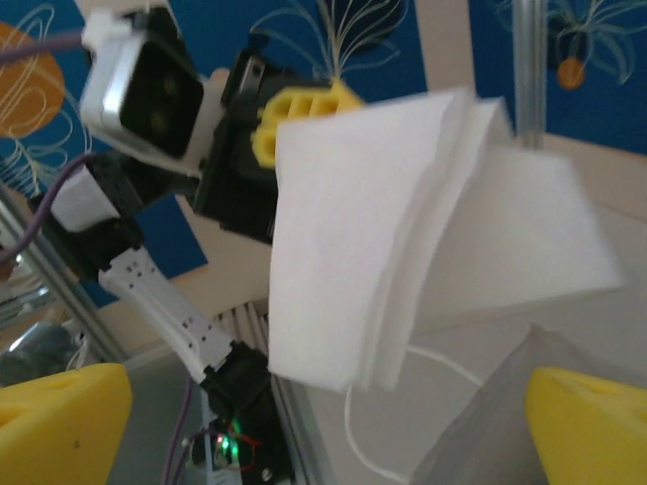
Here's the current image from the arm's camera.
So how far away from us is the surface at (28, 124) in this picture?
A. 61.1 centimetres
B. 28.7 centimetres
A. 61.1 centimetres
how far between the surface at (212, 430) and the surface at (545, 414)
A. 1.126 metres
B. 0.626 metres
B. 0.626 metres
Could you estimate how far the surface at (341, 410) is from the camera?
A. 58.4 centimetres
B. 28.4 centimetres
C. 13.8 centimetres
A. 58.4 centimetres
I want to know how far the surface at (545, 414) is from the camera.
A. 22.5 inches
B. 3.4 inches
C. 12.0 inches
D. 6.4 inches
B. 3.4 inches
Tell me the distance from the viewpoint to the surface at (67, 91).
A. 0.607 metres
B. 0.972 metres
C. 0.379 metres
A. 0.607 metres
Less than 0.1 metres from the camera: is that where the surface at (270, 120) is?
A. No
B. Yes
A. No
